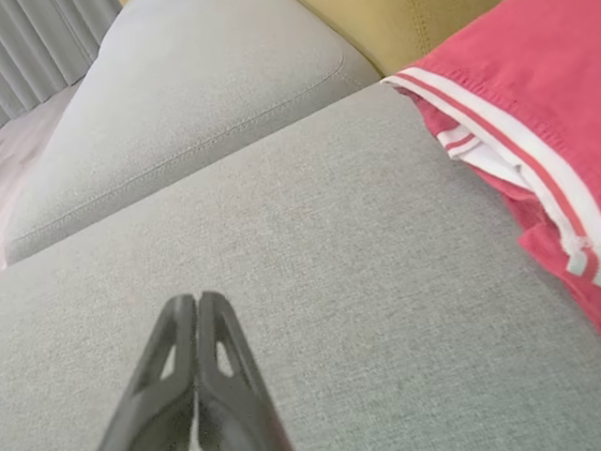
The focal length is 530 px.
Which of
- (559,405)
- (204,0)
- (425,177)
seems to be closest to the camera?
(559,405)

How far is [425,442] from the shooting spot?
0.193 meters

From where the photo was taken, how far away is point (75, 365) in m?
0.289

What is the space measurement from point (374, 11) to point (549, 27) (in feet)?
1.333

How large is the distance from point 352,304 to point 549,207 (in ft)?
0.285

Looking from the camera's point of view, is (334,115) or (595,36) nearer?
(595,36)

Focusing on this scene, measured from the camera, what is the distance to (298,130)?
449mm

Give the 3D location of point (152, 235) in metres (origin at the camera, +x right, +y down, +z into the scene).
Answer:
(-0.111, 0.007, 0.389)

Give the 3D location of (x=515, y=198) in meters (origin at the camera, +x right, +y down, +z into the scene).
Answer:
(0.086, -0.010, 0.239)

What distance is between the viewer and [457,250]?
0.257 m

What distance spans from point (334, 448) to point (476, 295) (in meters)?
0.087

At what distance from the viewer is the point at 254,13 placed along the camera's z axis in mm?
963

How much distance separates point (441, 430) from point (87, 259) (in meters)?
0.310

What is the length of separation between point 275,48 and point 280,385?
60.3cm

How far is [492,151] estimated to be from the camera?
0.263 metres

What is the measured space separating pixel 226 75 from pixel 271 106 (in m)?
0.115

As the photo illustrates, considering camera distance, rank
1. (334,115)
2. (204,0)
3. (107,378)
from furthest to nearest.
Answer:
(204,0)
(334,115)
(107,378)

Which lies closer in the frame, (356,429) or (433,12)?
(356,429)

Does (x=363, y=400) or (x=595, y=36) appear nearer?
(x=363, y=400)

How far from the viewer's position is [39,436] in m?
0.256

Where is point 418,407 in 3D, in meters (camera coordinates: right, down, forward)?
(0.043, 0.068, 0.203)

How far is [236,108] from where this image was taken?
2.157 ft

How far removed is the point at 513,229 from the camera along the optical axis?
0.835 ft
